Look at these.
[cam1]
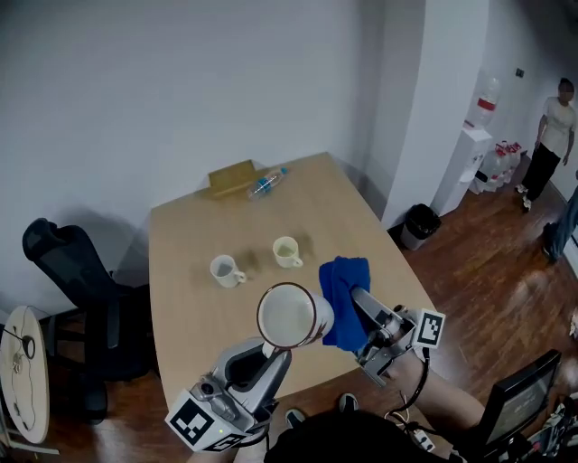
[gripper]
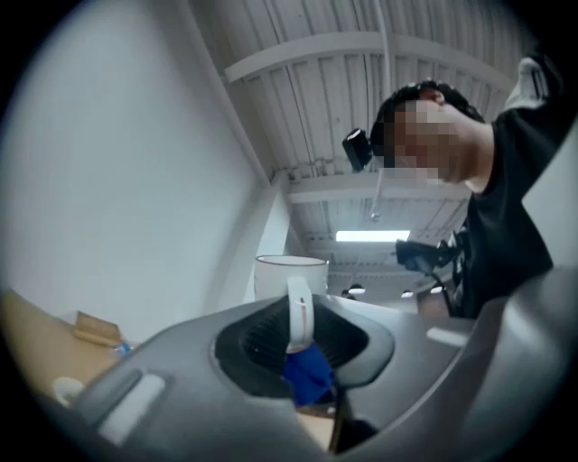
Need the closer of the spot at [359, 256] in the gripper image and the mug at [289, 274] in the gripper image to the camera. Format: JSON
{"answer": "mug at [289, 274] in the gripper image"}
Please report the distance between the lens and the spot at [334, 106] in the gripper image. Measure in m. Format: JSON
{"answer_m": 1.163}
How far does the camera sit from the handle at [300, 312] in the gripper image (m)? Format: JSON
{"answer_m": 0.088}
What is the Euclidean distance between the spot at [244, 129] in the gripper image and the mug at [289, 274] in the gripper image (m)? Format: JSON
{"answer_m": 1.550}
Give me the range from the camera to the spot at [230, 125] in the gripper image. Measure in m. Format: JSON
{"answer_m": 1.091}
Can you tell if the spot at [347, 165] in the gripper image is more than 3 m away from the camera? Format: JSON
{"answer": false}
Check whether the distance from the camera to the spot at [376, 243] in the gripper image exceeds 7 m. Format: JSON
{"answer": false}
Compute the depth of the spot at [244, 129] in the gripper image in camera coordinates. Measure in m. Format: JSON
{"answer_m": 1.144}
